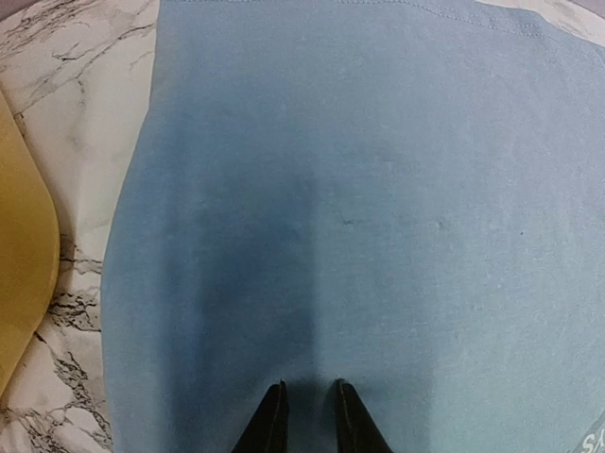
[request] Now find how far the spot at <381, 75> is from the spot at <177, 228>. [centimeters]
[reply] approx 10.1 centimetres
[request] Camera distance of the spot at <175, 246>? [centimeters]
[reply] The camera is 10.5 centimetres from the spot at <175, 246>.
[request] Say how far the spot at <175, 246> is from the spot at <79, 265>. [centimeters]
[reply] Looks like 4.4 centimetres.
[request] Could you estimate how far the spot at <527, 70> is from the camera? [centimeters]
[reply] Roughly 12.5 centimetres.
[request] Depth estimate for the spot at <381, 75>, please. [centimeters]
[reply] About 12.0 centimetres.
